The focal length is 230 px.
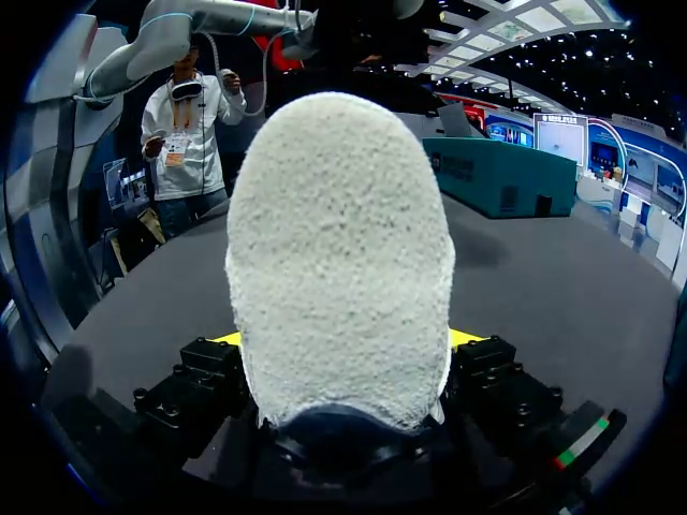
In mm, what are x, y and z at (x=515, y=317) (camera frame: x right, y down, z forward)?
(136, 57, 141)

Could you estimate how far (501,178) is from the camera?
12.42 inches

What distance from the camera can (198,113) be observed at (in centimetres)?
79.5

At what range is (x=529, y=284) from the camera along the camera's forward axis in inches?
6.82

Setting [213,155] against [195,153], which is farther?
[213,155]

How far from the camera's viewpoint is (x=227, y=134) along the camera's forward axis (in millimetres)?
2124

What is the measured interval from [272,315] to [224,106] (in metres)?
1.338

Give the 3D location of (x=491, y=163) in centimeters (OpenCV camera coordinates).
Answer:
(25.0, -14.6, 32.3)

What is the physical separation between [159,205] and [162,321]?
3.187 ft

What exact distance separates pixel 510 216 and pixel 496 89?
7.439 metres

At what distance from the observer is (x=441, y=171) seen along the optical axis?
0.525m

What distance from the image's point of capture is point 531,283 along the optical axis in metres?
0.174

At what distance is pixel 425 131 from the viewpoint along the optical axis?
2.315m

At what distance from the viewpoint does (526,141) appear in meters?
4.754

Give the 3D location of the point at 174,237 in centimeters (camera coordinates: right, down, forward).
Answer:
(-34.4, -1.8, 35.5)

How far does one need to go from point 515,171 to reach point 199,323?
0.494m

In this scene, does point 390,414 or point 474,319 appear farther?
point 474,319

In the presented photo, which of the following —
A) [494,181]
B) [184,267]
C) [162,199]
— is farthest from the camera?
[162,199]

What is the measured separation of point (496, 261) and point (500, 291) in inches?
2.40

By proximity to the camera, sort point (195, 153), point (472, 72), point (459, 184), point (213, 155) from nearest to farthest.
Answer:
point (459, 184) → point (195, 153) → point (213, 155) → point (472, 72)

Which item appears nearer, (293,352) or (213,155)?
(293,352)

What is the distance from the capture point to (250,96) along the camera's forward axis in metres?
2.018

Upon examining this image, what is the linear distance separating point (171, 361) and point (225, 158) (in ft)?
8.836
